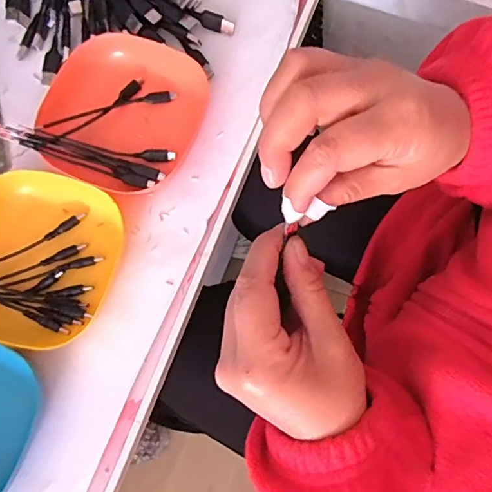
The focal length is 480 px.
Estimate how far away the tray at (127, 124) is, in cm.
42.5
